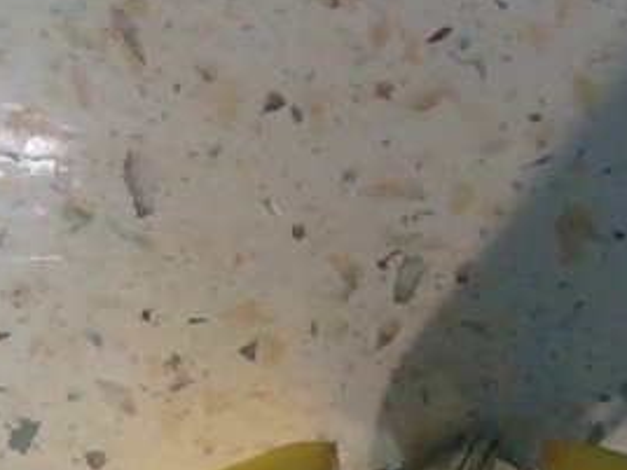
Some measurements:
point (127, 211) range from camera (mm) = 86
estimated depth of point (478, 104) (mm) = 81
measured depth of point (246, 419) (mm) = 96
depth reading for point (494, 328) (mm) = 91
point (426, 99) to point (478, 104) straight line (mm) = 5
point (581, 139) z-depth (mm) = 83
